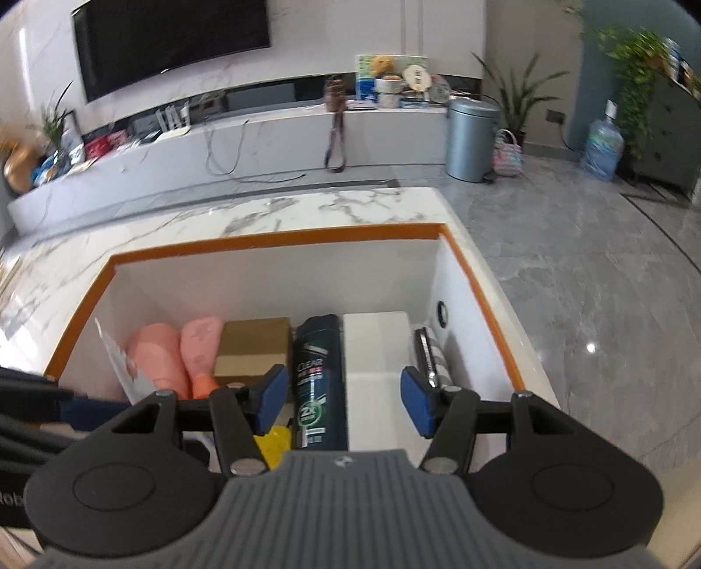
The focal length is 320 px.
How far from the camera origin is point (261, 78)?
148.8 centimetres

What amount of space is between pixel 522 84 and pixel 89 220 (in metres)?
2.743

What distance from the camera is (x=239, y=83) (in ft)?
4.894

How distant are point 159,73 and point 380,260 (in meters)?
1.902

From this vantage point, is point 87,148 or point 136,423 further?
point 87,148

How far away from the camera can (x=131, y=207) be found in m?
1.564

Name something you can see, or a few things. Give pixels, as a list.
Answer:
- Clear bottle (317, 381)

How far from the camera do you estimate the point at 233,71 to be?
4.711 feet

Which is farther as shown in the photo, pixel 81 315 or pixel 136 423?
pixel 81 315

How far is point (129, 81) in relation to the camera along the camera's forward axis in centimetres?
127.2

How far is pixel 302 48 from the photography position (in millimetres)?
1390

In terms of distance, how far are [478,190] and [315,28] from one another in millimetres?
1213

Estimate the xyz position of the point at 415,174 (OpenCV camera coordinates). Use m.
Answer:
(0.353, -0.610, 1.559)

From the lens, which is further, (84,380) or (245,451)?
(84,380)

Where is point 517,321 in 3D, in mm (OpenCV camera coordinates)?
(187, 28, 322)

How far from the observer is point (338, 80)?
140.6cm

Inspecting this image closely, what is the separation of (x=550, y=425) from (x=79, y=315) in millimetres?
295

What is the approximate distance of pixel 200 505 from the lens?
0.043m
